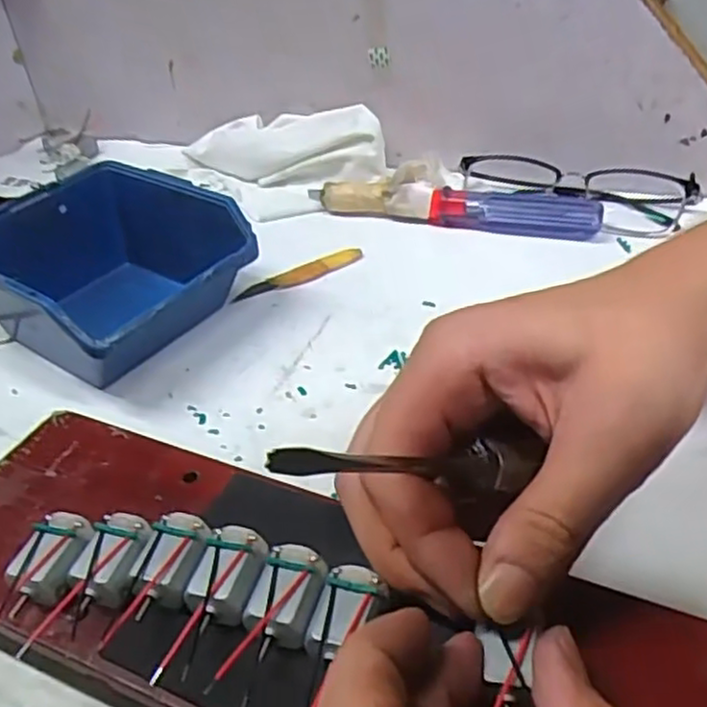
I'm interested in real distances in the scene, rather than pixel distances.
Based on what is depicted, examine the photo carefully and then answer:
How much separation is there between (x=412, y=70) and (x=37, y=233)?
25.7 centimetres

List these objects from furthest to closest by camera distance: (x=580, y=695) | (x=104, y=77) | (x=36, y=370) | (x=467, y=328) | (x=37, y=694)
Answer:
(x=104, y=77) → (x=36, y=370) → (x=37, y=694) → (x=467, y=328) → (x=580, y=695)

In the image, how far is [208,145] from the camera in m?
0.519

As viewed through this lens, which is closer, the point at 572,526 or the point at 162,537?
the point at 572,526

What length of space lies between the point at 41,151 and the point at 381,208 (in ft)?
1.004

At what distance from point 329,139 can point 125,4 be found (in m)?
0.191

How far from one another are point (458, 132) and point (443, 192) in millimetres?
69

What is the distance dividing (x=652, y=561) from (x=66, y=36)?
1.807 feet

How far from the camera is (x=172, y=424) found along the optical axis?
325 millimetres

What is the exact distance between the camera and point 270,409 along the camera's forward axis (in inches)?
12.90

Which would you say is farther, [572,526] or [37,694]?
[37,694]

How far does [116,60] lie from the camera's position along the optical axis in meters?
0.556

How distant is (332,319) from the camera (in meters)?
0.378

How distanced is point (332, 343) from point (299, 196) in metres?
0.156

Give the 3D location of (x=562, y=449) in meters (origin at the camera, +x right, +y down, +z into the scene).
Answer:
(0.057, 0.026, 0.197)

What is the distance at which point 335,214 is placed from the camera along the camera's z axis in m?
0.466

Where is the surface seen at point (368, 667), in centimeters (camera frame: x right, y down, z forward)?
(0.3, 6.7, 15.3)

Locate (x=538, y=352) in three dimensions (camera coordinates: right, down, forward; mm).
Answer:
(51, 0, 198)

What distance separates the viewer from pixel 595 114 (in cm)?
44.5

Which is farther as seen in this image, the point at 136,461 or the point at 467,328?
the point at 136,461

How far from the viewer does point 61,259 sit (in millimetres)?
428

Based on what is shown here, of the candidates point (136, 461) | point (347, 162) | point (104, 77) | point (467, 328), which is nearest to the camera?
point (467, 328)

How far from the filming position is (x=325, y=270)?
414mm
